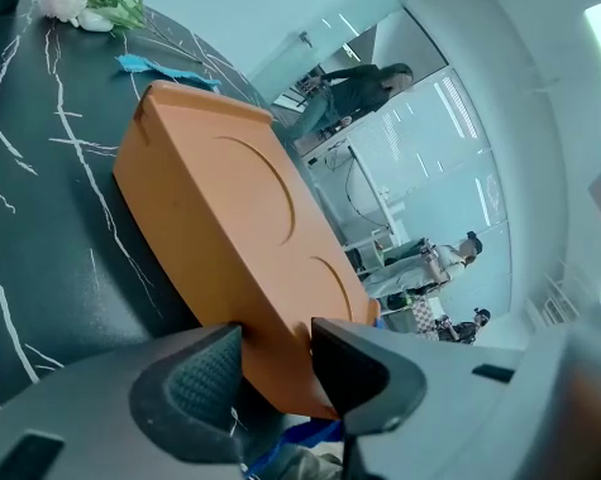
- In this picture, how far from the camera is the orange box located at (224, 214)?
- 8.7 cm
- What's the distance to pixel (195, 297) from the camera position?
- 9.7 cm
- For the log: distance between the teal strip located at (162, 68) and pixel (157, 274)?
- 26.9 cm
- Find the depth of the teal strip located at (162, 68).
- 15.4 cm
- Any idea how far pixel (296, 356) is from the orange box located at (224, 214)?
- 8.6 cm
- what is distance of pixel (132, 89) to the camera
- 12.0 cm
- Need the camera-distance difference: pixel (157, 274) minus pixel (192, 168).
- 2.6 cm
